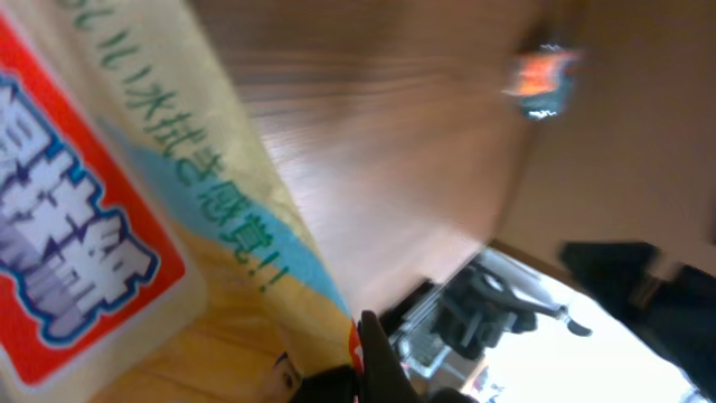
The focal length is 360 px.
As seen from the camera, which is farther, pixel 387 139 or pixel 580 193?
pixel 580 193

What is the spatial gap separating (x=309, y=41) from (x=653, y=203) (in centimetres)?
75.4

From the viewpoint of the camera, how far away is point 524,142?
698 millimetres

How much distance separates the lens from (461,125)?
435mm

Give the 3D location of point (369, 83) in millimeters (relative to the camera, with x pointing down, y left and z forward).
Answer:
(-90, -9, 273)

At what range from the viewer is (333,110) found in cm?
25.6

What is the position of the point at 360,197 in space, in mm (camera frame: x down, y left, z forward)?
(-4, -2, 328)

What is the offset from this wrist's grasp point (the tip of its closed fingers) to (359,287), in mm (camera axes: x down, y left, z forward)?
(60, -3, 308)

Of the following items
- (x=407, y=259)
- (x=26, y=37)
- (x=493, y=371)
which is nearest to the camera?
(x=26, y=37)

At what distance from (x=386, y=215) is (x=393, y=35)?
17.7cm

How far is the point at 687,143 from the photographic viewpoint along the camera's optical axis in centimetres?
62.2

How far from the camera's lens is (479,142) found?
1.662 ft

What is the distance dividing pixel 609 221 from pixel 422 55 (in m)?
0.640

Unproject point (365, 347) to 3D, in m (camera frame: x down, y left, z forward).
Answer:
(0.029, -0.001, 0.072)

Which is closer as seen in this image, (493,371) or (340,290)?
(340,290)

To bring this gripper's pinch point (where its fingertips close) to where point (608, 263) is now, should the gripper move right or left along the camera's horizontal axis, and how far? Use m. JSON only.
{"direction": "right", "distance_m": 0.206}

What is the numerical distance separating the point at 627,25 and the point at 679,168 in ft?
0.881

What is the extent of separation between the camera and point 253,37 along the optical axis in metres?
0.187

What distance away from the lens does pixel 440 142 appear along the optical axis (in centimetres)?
41.0

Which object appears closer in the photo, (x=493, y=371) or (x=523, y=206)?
(x=523, y=206)

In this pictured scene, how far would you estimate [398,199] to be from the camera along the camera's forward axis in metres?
0.389

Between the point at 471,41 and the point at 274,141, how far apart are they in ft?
0.835

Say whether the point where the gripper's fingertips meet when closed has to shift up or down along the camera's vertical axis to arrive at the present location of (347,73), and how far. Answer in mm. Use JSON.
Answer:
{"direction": "up", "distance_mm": 123}

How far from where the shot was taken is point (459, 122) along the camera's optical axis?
42.9 cm

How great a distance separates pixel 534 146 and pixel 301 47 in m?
0.688

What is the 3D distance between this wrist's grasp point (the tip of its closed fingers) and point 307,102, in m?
0.172

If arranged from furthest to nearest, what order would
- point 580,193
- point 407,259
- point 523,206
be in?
point 523,206, point 580,193, point 407,259
